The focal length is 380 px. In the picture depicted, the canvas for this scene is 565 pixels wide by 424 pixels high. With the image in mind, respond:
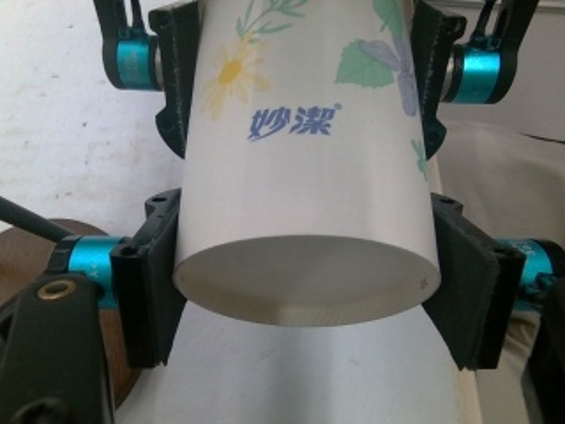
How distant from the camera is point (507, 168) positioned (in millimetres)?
359

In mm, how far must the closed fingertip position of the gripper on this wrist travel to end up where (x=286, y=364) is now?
94

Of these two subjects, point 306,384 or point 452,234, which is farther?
point 306,384

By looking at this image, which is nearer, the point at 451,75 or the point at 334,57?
the point at 334,57

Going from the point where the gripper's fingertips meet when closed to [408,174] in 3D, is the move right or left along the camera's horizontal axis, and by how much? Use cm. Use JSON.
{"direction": "right", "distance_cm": 1.9}

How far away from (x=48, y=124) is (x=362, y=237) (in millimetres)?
232

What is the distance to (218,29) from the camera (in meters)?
0.08

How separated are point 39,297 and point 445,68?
0.11m

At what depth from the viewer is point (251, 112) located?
0.230ft

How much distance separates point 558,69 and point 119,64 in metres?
1.22

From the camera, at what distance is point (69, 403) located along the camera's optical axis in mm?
46

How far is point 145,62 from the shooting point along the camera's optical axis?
10.2cm

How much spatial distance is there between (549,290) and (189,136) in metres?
0.07

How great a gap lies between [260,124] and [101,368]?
4.6 cm

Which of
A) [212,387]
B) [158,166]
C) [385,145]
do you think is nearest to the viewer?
[385,145]

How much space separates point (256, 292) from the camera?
0.273 ft

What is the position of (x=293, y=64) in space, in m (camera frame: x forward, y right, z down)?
(0.070, 0.002, -0.027)

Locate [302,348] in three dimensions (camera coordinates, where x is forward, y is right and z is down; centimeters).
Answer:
(18.5, 1.0, 6.6)

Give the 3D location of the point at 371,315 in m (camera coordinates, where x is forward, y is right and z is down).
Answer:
(0.090, 0.020, 0.024)

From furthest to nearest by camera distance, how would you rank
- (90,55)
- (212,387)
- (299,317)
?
(90,55)
(212,387)
(299,317)

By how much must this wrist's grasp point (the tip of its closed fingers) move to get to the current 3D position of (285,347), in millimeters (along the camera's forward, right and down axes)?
(71, -3, 58)

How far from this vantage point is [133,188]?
0.695 feet

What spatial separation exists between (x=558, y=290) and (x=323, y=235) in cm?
4.1

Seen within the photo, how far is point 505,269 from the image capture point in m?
0.07

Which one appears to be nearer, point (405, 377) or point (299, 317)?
point (299, 317)

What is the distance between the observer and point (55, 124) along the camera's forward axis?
0.23 meters

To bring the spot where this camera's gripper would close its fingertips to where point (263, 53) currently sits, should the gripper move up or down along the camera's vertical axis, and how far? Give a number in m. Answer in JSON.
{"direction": "up", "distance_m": 0.038}
